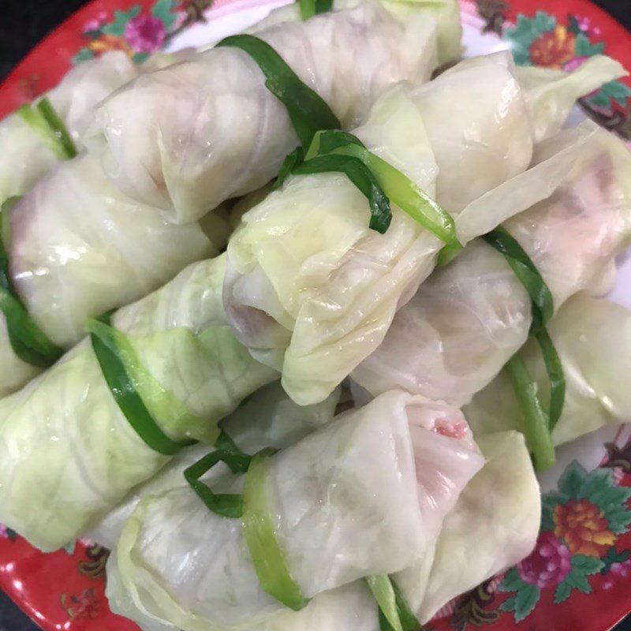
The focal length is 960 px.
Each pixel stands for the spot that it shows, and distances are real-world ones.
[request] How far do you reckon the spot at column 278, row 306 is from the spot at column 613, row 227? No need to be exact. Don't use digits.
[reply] Four inches
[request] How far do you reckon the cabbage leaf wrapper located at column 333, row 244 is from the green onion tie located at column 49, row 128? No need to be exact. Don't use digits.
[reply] Five inches
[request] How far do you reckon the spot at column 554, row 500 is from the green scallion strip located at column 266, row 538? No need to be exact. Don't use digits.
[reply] Three inches
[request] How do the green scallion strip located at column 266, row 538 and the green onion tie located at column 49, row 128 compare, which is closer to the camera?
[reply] The green scallion strip
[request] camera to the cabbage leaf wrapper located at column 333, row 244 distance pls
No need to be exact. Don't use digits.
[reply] Nine inches
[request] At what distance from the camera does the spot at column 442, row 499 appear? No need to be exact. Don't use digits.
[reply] Nine inches
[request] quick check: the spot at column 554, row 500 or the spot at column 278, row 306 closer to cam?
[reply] The spot at column 278, row 306
